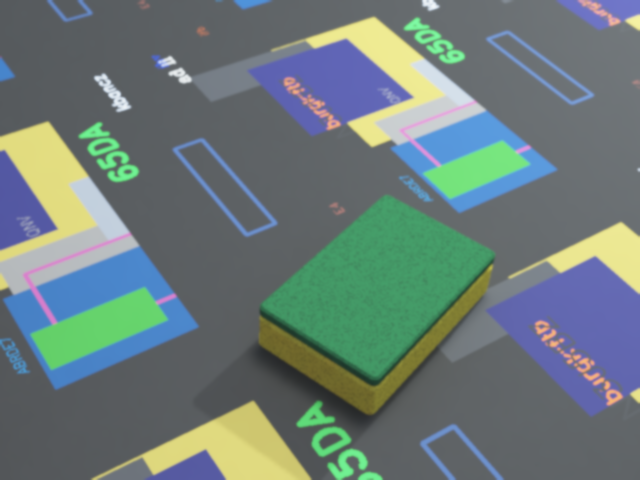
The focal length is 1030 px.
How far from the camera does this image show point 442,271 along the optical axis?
446 millimetres

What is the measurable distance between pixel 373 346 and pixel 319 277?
0.043 metres

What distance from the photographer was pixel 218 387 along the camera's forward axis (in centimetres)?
42.7

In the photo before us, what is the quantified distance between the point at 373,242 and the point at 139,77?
19.7cm

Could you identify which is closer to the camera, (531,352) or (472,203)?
(531,352)

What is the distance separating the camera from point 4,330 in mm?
443

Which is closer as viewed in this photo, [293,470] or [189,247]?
[293,470]

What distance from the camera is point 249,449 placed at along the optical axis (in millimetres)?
407

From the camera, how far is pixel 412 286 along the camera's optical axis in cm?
43.9

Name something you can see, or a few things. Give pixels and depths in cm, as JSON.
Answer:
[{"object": "sponge", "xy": [375, 302], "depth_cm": 43.1}]

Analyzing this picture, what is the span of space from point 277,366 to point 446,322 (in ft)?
0.245

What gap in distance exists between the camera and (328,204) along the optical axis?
1.678ft

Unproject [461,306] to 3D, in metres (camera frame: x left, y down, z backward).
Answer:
(-0.062, 0.029, -0.450)

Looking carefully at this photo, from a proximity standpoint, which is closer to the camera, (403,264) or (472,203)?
(403,264)

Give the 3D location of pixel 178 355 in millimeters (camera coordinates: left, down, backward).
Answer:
(60, 49, -438)

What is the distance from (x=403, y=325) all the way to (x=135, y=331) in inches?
4.58

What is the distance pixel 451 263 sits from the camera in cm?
45.0

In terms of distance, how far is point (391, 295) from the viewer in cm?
43.5
